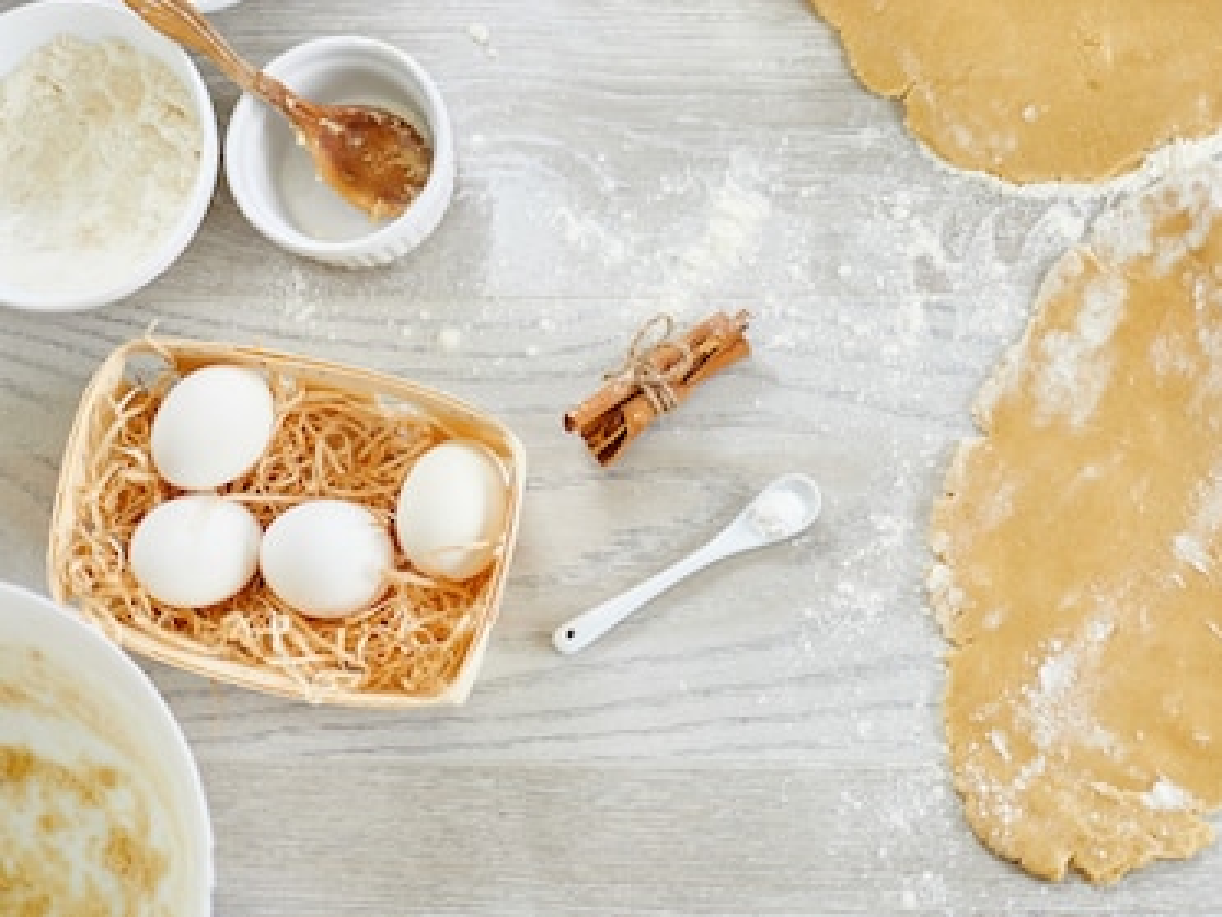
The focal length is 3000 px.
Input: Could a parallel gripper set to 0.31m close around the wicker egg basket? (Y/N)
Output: Y
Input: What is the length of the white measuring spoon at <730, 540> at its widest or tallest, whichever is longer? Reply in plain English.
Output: The true length of the white measuring spoon at <730, 540>, not its pixel size, is 0.13m.
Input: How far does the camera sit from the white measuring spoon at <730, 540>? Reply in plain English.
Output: In this image, the depth of the white measuring spoon at <730, 540> is roughly 1.28m.
